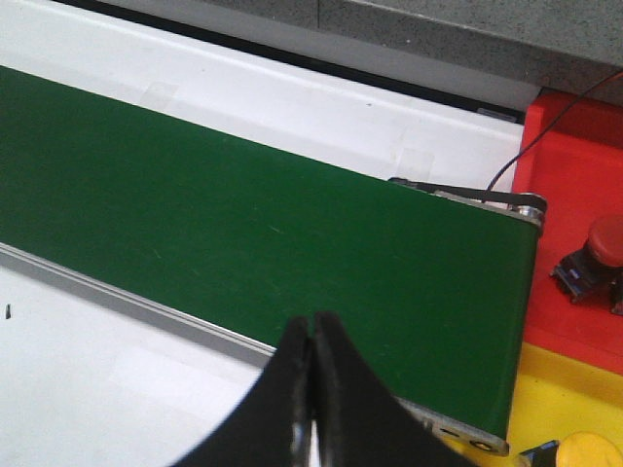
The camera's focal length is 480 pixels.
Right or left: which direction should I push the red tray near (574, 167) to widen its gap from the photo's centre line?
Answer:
right
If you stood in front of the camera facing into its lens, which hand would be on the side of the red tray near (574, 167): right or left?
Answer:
left
